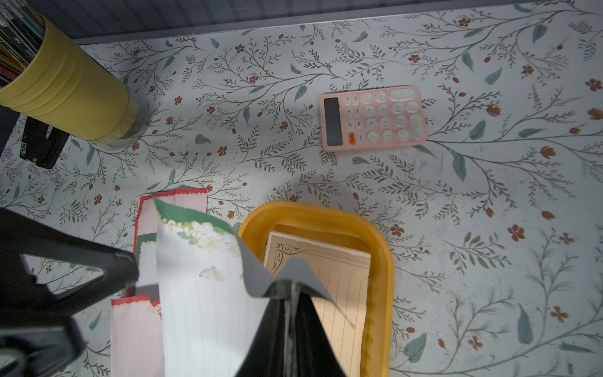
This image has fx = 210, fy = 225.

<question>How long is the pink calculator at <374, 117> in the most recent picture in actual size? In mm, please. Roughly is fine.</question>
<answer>144 millimeters</answer>
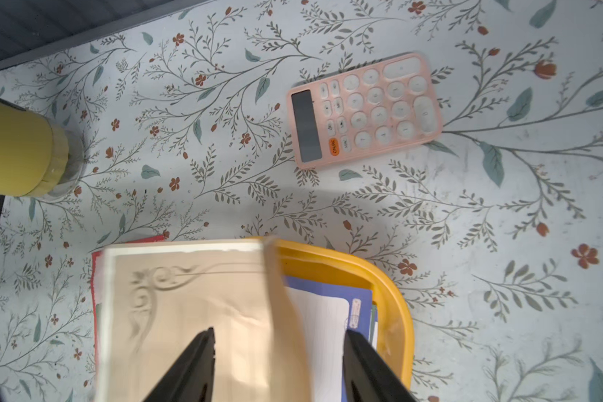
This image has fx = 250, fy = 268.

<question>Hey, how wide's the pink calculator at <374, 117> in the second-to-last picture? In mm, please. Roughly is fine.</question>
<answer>87 millimeters</answer>
